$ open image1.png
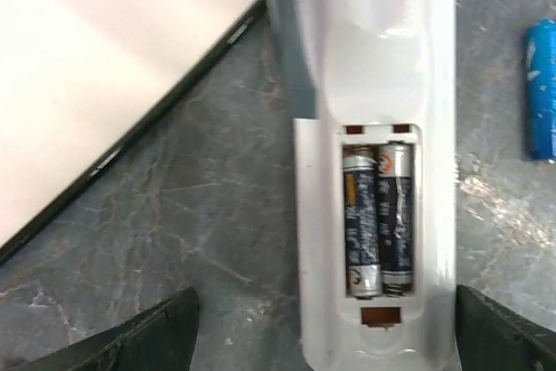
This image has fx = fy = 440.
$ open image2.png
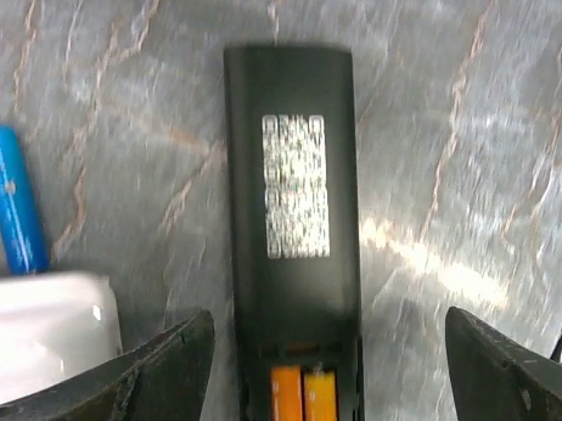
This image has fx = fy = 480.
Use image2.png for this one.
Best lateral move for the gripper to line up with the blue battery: left.
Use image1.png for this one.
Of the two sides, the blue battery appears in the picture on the right.
